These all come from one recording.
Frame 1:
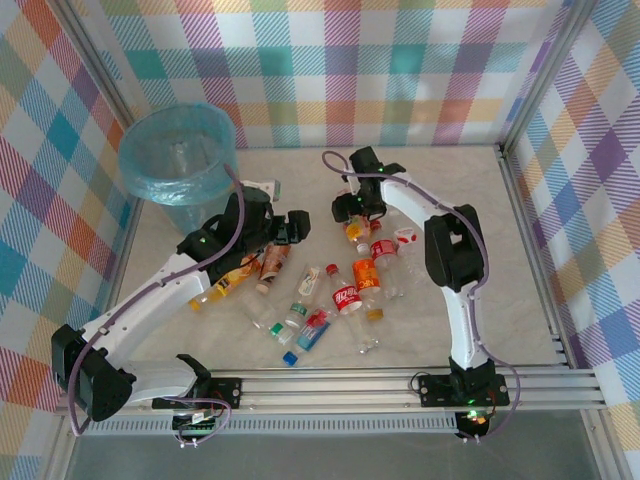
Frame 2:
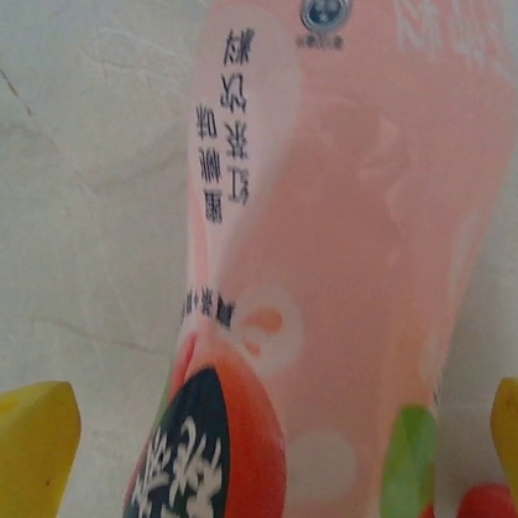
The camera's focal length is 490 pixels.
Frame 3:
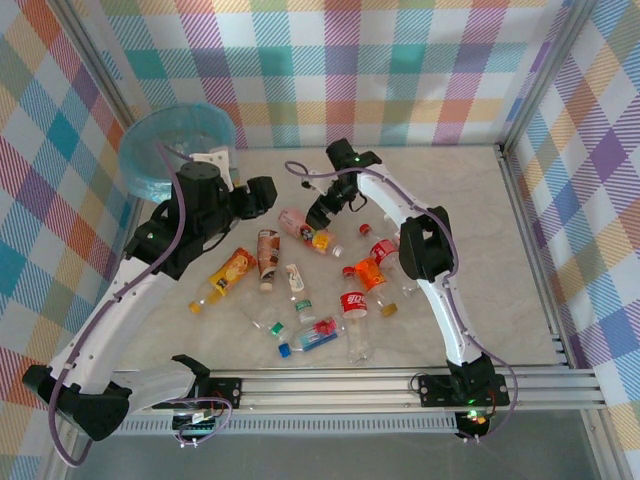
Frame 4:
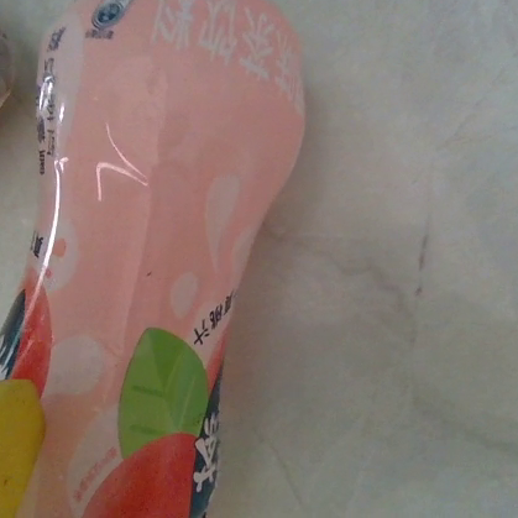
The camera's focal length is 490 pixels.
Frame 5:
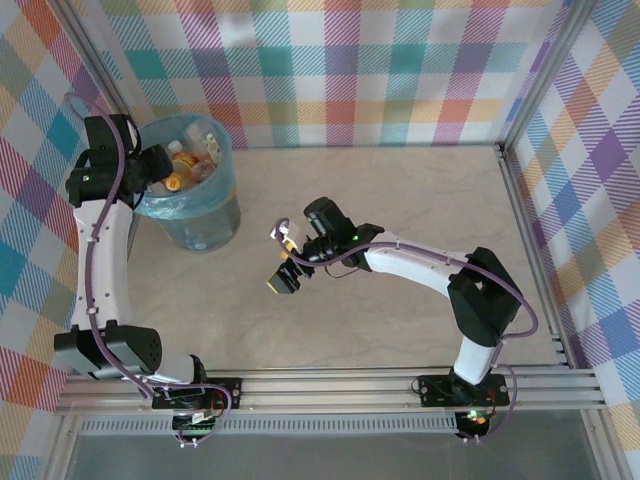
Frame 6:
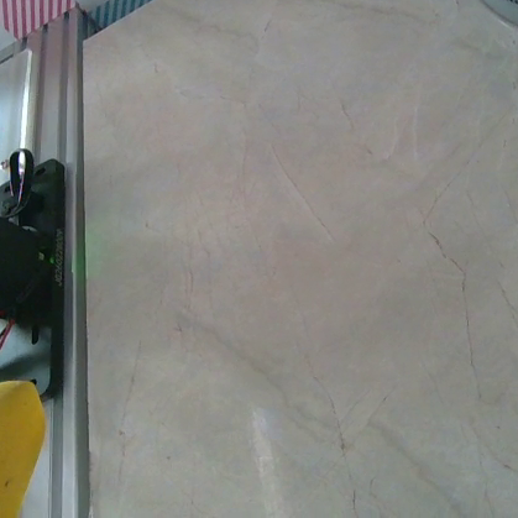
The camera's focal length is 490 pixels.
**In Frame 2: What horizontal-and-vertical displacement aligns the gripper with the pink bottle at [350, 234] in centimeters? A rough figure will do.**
1 to the right; 4 up

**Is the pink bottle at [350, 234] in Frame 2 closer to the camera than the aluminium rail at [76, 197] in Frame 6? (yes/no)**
Yes.

